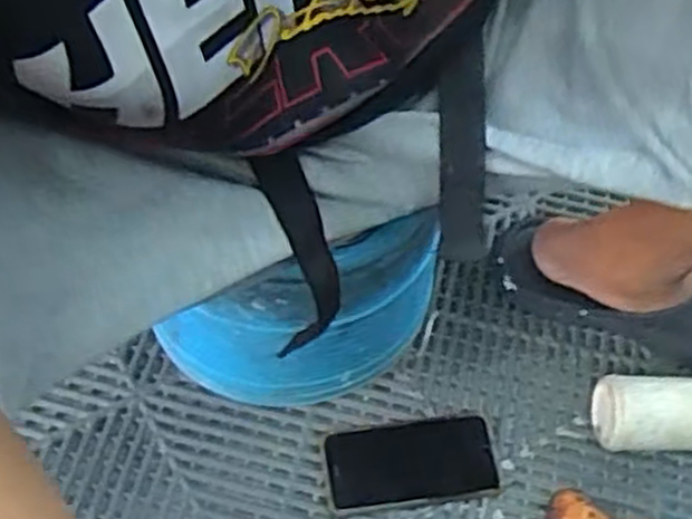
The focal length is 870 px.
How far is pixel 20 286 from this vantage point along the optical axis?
13.32 inches

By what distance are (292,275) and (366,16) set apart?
24.0 cm

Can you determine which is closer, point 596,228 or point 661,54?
point 661,54

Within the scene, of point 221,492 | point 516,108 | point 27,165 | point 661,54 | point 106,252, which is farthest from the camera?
point 221,492

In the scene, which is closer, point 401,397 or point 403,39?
point 403,39

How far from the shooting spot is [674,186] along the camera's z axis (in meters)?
0.432

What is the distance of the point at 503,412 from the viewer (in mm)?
720

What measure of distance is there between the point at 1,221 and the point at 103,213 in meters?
0.051

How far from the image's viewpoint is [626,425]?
655mm

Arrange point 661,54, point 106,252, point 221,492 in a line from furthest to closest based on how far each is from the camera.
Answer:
1. point 221,492
2. point 661,54
3. point 106,252

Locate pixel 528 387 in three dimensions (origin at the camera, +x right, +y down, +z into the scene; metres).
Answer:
(0.154, 0.108, 0.732)

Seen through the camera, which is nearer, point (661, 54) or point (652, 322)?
point (661, 54)

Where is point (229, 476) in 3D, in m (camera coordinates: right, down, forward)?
(-0.091, 0.169, 0.678)

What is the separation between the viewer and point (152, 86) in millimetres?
310

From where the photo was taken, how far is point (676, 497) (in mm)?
689

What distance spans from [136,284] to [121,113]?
0.101m

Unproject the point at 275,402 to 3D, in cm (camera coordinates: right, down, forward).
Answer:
(-5.7, 11.4, 69.5)

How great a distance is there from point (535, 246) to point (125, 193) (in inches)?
17.68

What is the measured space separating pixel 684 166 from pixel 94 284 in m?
0.283

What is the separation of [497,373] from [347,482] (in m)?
0.162

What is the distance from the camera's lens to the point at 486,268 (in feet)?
2.562

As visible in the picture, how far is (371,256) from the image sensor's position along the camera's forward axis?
22.80 inches

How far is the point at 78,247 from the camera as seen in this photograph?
1.186 ft
